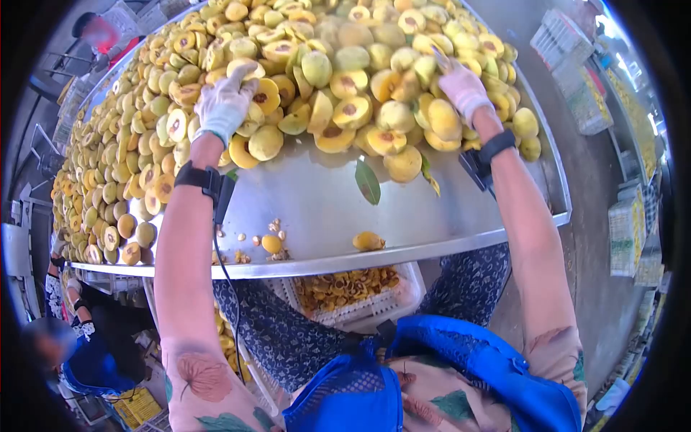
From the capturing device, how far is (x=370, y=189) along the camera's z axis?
14.35 inches

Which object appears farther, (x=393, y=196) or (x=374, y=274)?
(x=374, y=274)

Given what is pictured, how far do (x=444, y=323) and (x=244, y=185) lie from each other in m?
0.391

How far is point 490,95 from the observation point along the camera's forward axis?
1.013 feet

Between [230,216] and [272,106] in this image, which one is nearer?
[272,106]

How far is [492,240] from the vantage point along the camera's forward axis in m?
0.300

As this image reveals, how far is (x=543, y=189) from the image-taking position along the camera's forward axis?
1.125 ft

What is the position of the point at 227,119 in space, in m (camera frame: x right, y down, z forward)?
(-0.151, -0.128, 0.252)

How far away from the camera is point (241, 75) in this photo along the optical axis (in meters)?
0.265

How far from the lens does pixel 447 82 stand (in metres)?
0.267

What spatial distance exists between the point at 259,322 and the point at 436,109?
459 millimetres

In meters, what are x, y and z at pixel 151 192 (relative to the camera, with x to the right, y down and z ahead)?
(-0.413, -0.047, 0.354)

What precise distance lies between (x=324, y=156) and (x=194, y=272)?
29.1 centimetres

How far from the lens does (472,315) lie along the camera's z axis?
0.303 m

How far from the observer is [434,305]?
354 mm

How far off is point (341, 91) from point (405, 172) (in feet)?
0.586

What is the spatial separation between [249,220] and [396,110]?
31.1cm

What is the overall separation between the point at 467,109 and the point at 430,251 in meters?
0.217

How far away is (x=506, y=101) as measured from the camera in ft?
0.992

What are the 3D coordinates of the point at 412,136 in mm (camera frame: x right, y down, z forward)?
(128, -136, 355)
